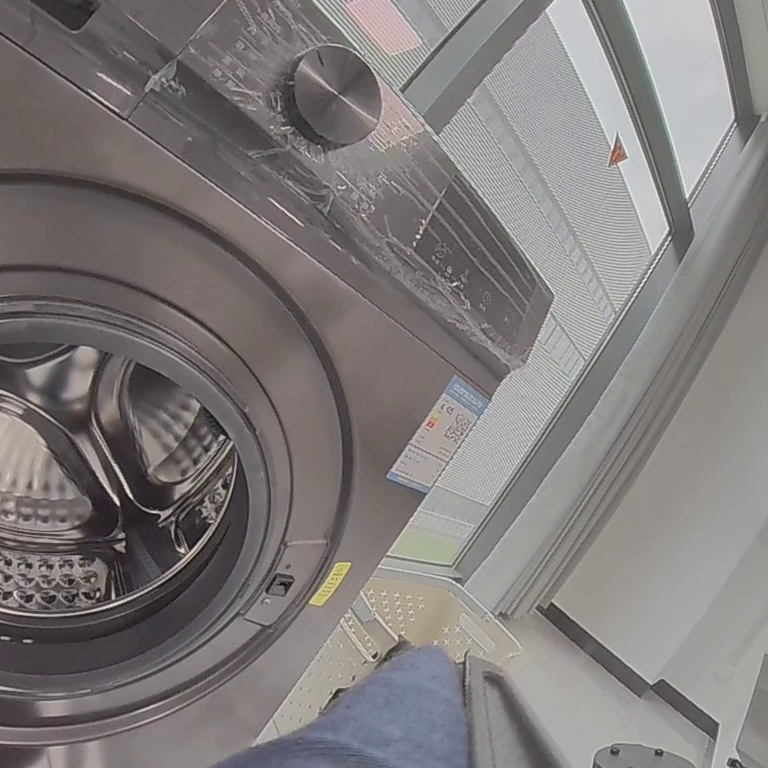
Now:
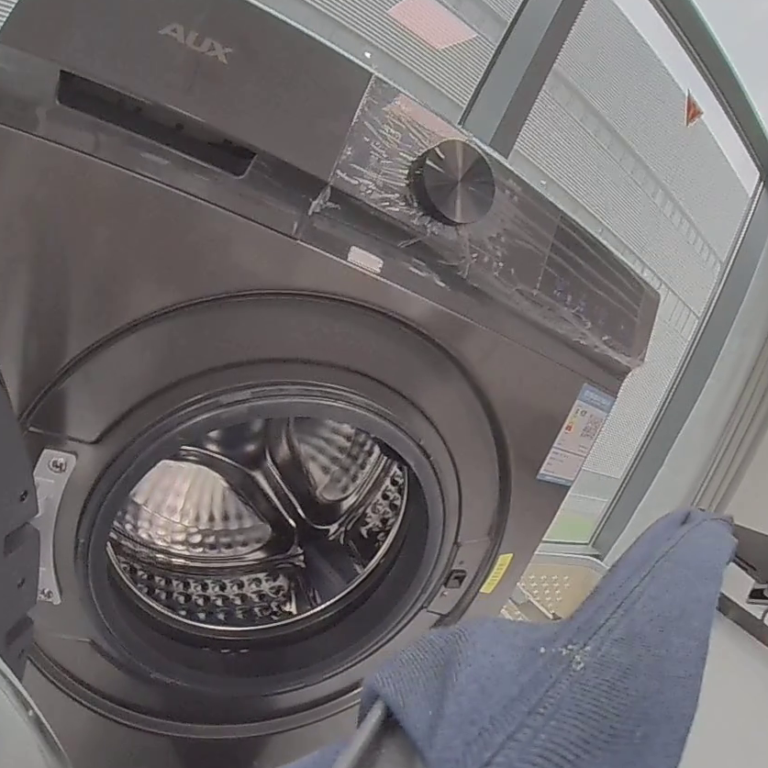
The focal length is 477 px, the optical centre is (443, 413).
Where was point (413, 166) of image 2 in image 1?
[286, 66]
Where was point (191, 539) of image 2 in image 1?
[3, 504]
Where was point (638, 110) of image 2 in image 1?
[561, 142]
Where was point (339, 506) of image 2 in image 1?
[173, 490]
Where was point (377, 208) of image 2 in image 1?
[230, 101]
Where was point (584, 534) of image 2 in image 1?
[445, 556]
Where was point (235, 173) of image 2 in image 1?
[74, 28]
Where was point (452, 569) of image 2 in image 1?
[277, 573]
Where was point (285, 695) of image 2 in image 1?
[64, 701]
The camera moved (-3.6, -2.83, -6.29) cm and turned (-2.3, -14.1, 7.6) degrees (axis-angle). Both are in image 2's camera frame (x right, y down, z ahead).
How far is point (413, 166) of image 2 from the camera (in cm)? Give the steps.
In image 1: (286, 66)
Lens distortion: too large to triangulate
Estimated depth ≈ 29.5 cm
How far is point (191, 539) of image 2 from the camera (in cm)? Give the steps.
In image 1: (3, 504)
Lens distortion: too large to triangulate
Estimated depth ≈ 61.7 cm
